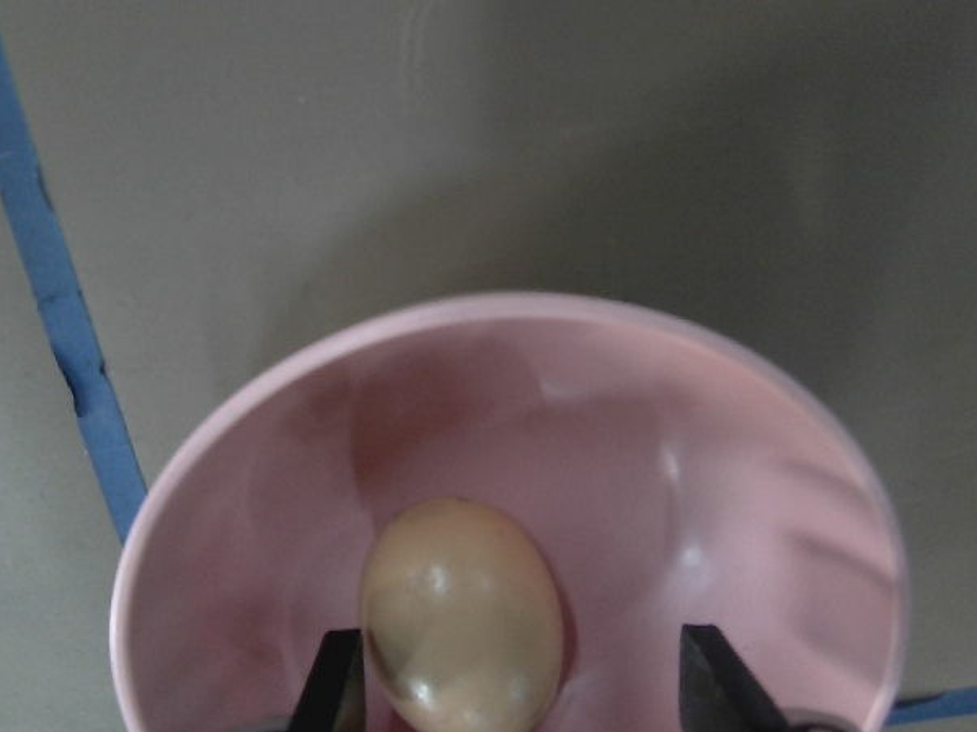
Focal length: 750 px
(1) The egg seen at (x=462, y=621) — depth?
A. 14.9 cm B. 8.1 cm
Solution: A
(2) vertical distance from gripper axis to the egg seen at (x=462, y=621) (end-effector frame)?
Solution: 1.4 cm up
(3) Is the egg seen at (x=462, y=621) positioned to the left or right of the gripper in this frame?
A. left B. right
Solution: A
